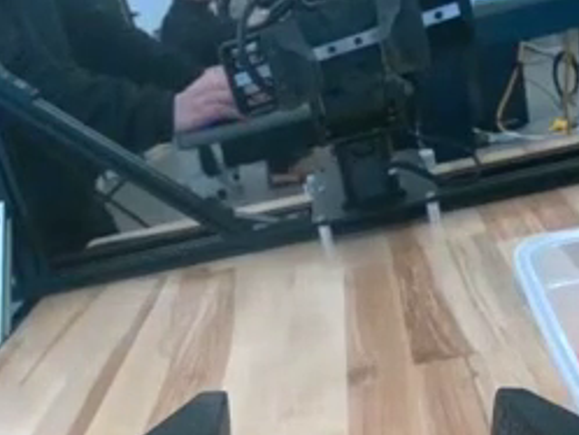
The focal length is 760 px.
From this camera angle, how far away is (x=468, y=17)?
0.571 m

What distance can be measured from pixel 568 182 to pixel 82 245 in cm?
53.0

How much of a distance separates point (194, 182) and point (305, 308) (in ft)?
0.850

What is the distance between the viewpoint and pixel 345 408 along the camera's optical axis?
1.479ft

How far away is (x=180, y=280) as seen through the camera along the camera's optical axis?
2.439 ft

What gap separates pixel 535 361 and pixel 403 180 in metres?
0.338

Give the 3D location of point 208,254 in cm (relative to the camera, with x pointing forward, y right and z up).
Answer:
(77.7, -8.4, -3.9)

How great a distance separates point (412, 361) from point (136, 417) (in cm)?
18.8

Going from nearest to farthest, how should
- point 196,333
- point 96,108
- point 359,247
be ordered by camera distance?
1. point 196,333
2. point 359,247
3. point 96,108

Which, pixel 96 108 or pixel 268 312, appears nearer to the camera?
pixel 268 312

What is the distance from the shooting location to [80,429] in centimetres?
50.3

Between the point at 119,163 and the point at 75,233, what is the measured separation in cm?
14.5

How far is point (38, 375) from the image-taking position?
0.606 meters

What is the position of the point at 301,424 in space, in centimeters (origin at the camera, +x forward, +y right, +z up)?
(44.5, 0.7, -12.4)

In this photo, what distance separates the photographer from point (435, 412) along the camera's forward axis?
42.3cm

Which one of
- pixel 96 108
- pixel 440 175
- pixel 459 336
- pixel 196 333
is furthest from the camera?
pixel 96 108

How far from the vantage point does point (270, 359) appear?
21.08 inches

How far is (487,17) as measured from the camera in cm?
112.1

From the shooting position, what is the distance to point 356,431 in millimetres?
423

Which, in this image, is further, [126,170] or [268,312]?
[126,170]

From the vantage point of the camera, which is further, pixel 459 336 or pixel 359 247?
pixel 359 247

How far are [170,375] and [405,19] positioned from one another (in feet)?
1.002

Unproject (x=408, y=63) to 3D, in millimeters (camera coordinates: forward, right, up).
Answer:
(549, 84, 108)
